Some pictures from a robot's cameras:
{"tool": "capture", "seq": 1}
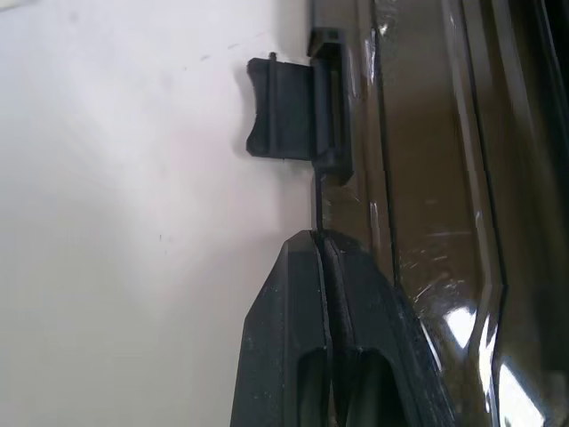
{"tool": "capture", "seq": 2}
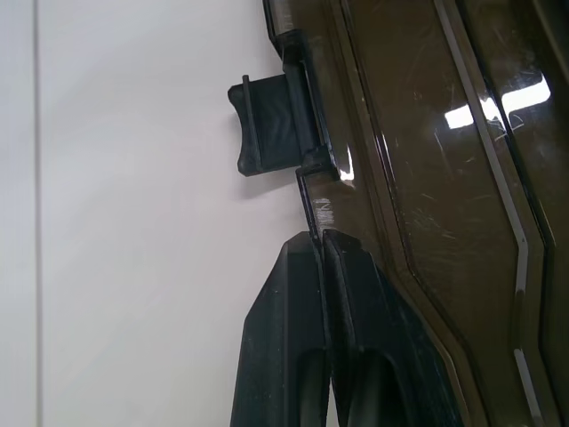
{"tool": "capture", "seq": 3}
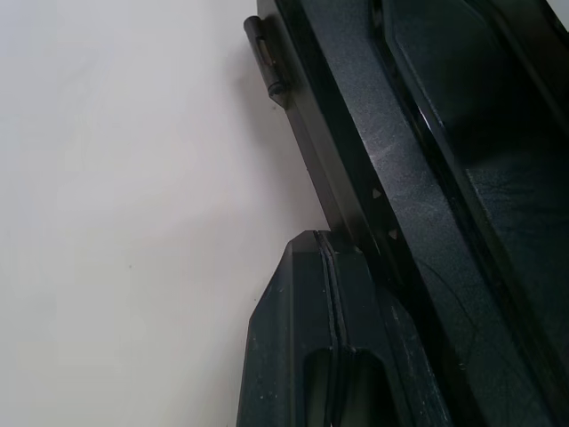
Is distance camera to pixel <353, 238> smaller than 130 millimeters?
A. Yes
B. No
A. Yes
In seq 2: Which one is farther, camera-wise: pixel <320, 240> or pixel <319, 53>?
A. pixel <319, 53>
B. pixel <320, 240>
A. pixel <319, 53>
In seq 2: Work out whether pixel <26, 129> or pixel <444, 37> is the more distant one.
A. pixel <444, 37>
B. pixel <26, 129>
B. pixel <26, 129>
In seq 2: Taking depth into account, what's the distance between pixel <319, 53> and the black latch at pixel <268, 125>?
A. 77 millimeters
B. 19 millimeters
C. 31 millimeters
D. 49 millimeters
C. 31 millimeters
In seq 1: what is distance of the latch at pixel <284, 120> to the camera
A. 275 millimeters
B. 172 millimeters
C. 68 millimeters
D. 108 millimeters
D. 108 millimeters
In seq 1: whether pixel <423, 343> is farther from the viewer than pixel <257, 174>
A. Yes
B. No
B. No
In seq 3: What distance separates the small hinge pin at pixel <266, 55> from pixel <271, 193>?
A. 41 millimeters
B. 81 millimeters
A. 41 millimeters
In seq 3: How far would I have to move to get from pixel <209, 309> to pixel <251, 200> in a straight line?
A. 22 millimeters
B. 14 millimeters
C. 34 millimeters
C. 34 millimeters
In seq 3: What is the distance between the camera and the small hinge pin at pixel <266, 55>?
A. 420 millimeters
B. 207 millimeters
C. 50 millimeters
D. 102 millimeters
D. 102 millimeters
